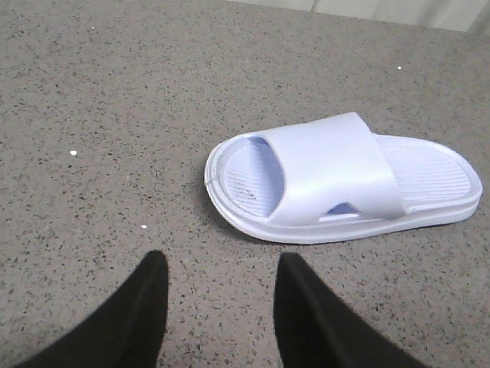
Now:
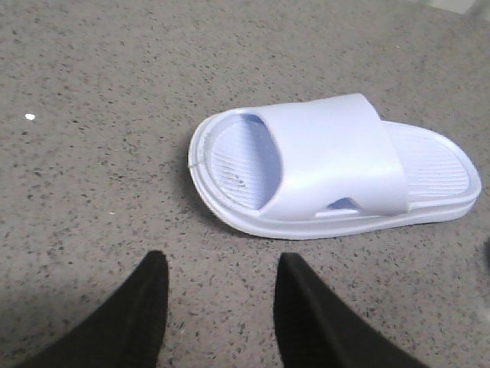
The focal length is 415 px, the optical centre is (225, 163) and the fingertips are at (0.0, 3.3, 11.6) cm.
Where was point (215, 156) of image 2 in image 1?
[228, 174]
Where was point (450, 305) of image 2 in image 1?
[460, 300]
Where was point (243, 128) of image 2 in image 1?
[252, 150]
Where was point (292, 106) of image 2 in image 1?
[293, 128]
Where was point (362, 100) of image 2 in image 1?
[355, 118]
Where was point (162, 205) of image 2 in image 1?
[185, 219]
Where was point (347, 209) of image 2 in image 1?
[349, 214]
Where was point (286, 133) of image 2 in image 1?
[288, 151]
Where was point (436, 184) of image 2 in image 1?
[437, 189]
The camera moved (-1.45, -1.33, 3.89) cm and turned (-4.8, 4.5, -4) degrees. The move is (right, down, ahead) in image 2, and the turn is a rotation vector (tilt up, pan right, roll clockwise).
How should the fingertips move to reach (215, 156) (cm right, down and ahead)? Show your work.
In image 1: (228, 174)
Lens distortion: small
Without the rotation = (228, 174) rotated by (4.8, -4.5, 4) degrees = (196, 138)
Parallax in x = 196 − 215 = -19 px
Pixels from centre = 196 − 225 = -29 px
Depth = (focal length × move right − pixels from centre × move ahead) ÷ parallax = (415 × (-1.45) − (-29) × 3.89) ÷ (-19) = (-601.75 − (-112.81)) ÷ (-19) = -488.94 ÷ (-19) = 25.7 cm
Right of the camera = (x − centre x) × depth ÷ focal length = (215 − 225) × 25.7 ÷ 415 = -0.6 cm
Down from the camera = (y − centre y) × depth ÷ focal length = (156 − 163) × 25.7 ÷ 415 = -0.4 cm
From the fingertips = (right, down, depth) − fingertips = (-0.6, -0.4, 25.7) − (0.0, 3.3, 11.6) = (-0.6, -3.7, 14.1) cm
Between the fingers? no
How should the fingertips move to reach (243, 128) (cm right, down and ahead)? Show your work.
In image 1: (252, 150)
Lens distortion: small
Without the rotation = (252, 150) rotated by (4.8, -4.5, 4) degrees = (222, 116)
Parallax in x = 222 − 243 = -21 px
Pixels from centre = 222 − 225 = -3 px
Depth = (focal length × move right − pixels from centre × move ahead) ÷ parallax = (415 × (-1.45) − (-3) × 3.89) ÷ (-21) = (-601.75 − (-11.67)) ÷ (-21) = -590.08 ÷ (-21) = 28.1 cm
Right of the camera = (x − centre x) × depth ÷ focal length = (243 − 225) × 28.1 ÷ 415 = 1.2 cm
Down from the camera = (y − centre y) × depth ÷ focal length = (128 − 163) × 28.1 ÷ 415 = -2.4 cm
From the fingertips = (right, down, depth) − fingertips = (1.2, -2.4, 28.1) − (0.0, 3.3, 11.6) = (1.2, -5.7, 16.5) cm
Between the fingers? no
